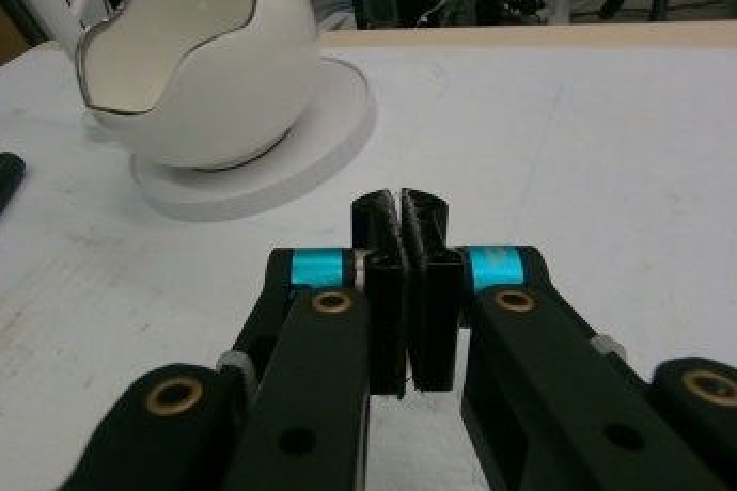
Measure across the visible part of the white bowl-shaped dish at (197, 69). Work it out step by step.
Physical size ≈ 12.9 cm
Edges: (80, 84), (312, 84)
Size in pixels = 312 - 80 = 232 px
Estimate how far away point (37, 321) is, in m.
0.242
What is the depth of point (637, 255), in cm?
18.7
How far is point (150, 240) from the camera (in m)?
0.267
